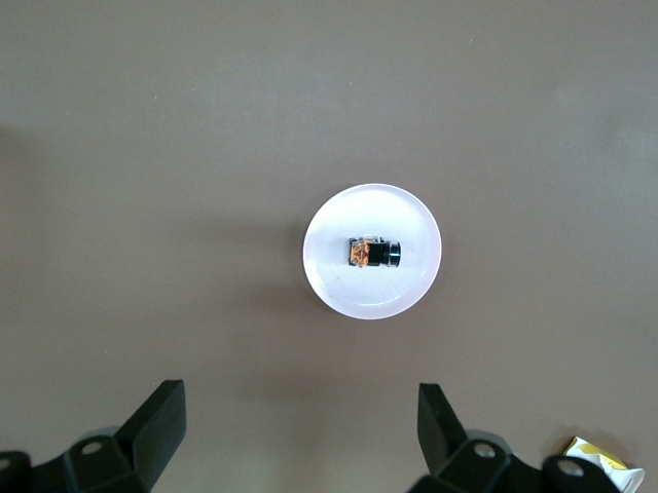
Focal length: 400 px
Input: Gripper needs to go left or right to reach the orange switch near (x=372, y=252)? Reply in plain English.
Output: My answer: right.
Input: Would a 11in advance of the TCP along its approach vector fall short of the orange switch near (x=372, y=252)?
Output: Yes
